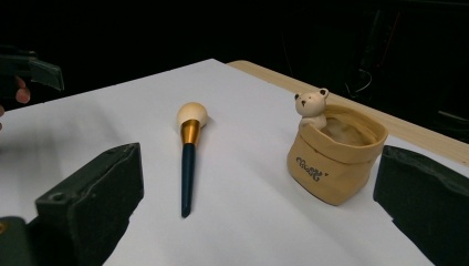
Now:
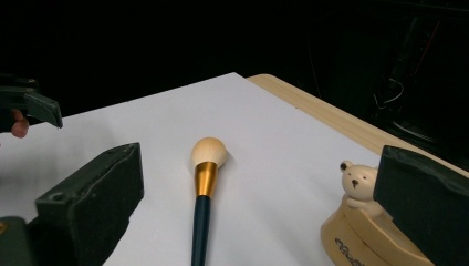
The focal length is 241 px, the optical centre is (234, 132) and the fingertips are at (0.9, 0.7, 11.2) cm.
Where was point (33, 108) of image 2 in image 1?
[37, 73]
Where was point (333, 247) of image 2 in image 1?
[295, 166]
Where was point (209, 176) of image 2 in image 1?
[193, 130]
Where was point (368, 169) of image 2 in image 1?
[313, 92]
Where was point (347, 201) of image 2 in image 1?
[301, 122]
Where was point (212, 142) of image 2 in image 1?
[195, 105]
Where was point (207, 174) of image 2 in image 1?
[191, 128]
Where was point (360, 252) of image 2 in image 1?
[313, 159]
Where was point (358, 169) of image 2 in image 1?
[306, 93]
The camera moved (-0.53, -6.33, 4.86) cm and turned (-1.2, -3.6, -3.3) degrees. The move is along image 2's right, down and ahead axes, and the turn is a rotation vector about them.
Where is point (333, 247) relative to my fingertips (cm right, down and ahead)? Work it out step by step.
Same point in image 1: (295, 166)
Lens distortion: small
With the camera's turn undone = (295, 166) rotated by (1.2, 3.6, 3.3) degrees = (309, 165)
Disparity in y = 165 - 247 = -82 px
Pixels from centre = 165 - 132 = 33 px
Depth = (focal length * move down - pixels from centre * move ahead) / disparity = (241 * (-6.33) - 33 * 4.86) / (-82) = (-1525.53 - 160.38) / (-82) = -1685.91 / (-82) = 20.6 cm
Right of the camera: about 8.6 cm
Down from the camera: about 9.9 cm
Offset = (right, down, depth) - fingertips = (8.6, 9.9, 20.6) - (0.9, 0.7, 11.2) = (7.7, 9.2, 9.4) cm
Between the fingers? no
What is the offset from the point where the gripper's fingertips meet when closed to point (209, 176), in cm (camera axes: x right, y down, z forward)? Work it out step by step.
Same point in image 1: (193, 130)
Lens distortion: small
With the camera's turn undone = (193, 130) rotated by (1.2, 3.6, 3.3) degrees = (209, 123)
Disparity in y = 123 - 176 = -53 px
Pixels from centre = 123 - 132 = -9 px
Depth = (focal length * move down - pixels from centre * move ahead) / disparity = (241 * (-6.33) - (-9) * 4.86) / (-53) = (-1525.53 - (-43.74)) / (-53) = -1481.79 / (-53) = 28.0 cm
Right of the camera = (x - centre x) * depth / focal length = (209 - 234) * 28.0 / 241 = -2.9 cm
Down from the camera = (y - centre y) * depth / focal length = (176 - 132) * 28.0 / 241 = 5.1 cm
Offset = (right, down, depth) - fingertips = (-2.9, 5.1, 28.0) - (0.9, 0.7, 11.2) = (-3.8, 4.4, 16.8) cm
Between the fingers? no
